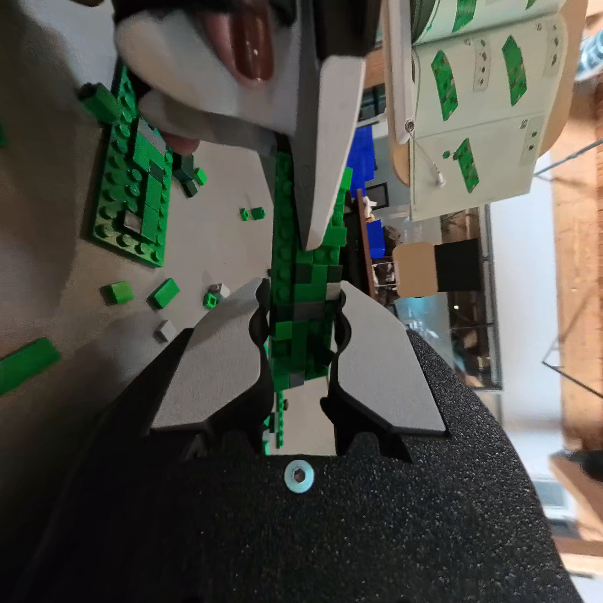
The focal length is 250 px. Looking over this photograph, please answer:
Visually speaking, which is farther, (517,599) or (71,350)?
(71,350)

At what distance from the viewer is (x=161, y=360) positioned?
0.079 m

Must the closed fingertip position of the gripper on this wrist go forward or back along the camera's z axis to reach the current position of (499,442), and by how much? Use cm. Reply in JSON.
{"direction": "back", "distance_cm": 8.4}

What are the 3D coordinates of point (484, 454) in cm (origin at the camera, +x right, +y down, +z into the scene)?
(4.1, 3.4, 5.7)

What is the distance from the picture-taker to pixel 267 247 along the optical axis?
0.874ft

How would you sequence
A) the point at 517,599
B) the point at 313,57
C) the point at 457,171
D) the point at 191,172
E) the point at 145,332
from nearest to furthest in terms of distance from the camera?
the point at 517,599 < the point at 313,57 < the point at 145,332 < the point at 191,172 < the point at 457,171

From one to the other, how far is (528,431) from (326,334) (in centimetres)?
499.8

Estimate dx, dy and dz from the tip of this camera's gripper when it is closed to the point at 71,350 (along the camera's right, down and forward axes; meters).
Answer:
(-0.077, 0.026, -0.058)

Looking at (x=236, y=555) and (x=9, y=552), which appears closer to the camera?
(x=236, y=555)

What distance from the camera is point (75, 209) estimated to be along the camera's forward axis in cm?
9.1

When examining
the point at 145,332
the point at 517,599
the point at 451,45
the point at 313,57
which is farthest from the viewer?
the point at 451,45

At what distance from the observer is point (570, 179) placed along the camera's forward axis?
2945 millimetres

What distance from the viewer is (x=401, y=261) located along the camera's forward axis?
1.600m

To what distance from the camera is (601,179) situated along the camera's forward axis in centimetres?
282.4

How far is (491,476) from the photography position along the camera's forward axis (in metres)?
0.053

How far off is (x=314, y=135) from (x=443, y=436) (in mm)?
86

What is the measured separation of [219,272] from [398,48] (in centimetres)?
31.9

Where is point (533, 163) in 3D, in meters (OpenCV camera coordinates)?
(0.318, -0.190, 0.347)

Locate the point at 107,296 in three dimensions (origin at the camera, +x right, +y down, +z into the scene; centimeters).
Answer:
(-7.6, -0.2, 9.8)

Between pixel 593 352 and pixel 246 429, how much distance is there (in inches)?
189.00

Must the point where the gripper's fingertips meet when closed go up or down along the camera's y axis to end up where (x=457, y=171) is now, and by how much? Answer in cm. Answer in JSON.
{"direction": "up", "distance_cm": 16.8}

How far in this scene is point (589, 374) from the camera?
125.35 inches

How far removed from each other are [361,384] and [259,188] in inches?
9.60

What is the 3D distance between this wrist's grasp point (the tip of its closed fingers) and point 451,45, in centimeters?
34.9

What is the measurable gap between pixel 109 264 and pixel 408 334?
11.8cm

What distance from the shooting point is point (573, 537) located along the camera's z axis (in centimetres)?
336.3

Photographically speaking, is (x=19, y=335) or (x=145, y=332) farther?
(x=145, y=332)
